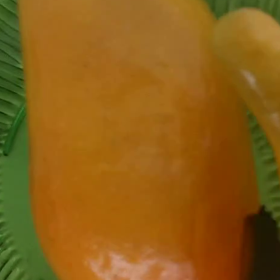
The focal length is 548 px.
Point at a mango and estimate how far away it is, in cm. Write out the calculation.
Pixel: (130, 136)
Endpoints: (27, 142), (248, 129)
Size in the image = √((248 − 27)² + (142 − 129)²) = 221 px
True size ≈ 6.0 cm
Distance = focal length × true size / size in the image = 548 × 6.0 / 221 = 14.9 cm
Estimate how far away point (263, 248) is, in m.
0.096
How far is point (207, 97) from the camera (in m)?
0.133
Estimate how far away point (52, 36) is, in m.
0.144
